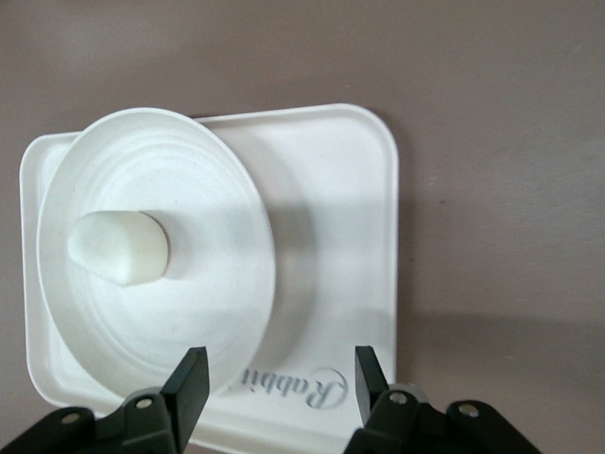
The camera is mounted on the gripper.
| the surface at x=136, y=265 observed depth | 23.2 cm. |
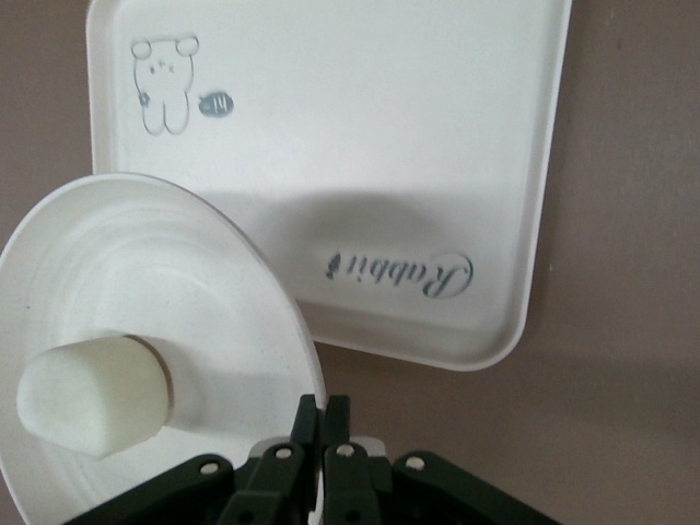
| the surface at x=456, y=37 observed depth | 21.4 cm. |
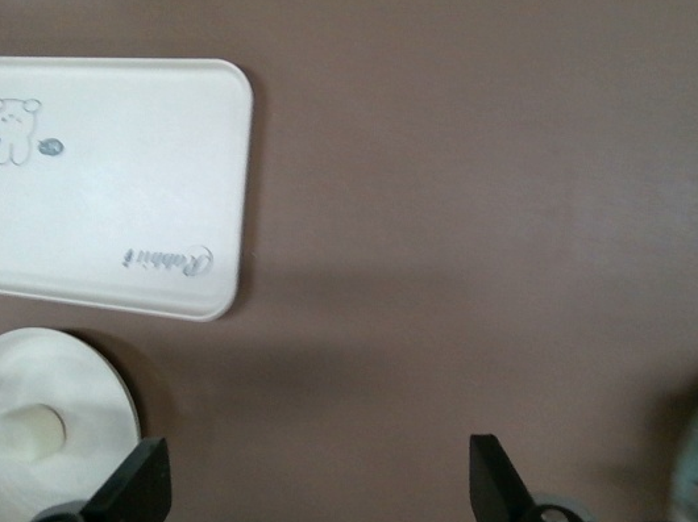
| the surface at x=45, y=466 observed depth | 48.4 cm. |
